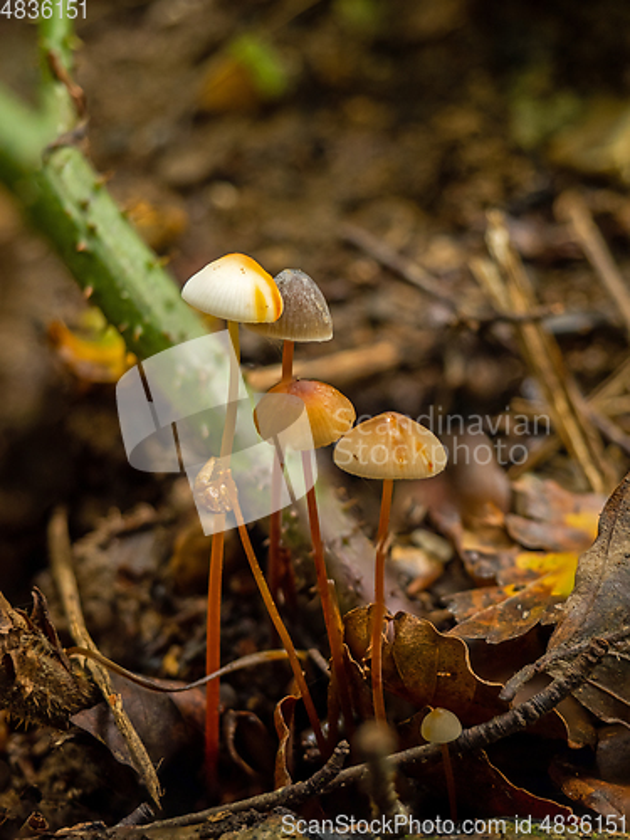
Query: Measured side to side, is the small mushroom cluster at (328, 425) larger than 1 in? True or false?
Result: True
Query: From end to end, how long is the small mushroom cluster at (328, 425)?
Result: Roughly 3.0 in.
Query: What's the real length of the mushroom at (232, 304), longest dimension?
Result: Somewhere around 3.2 in.
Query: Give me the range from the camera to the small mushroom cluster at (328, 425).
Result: About 4.9 in.
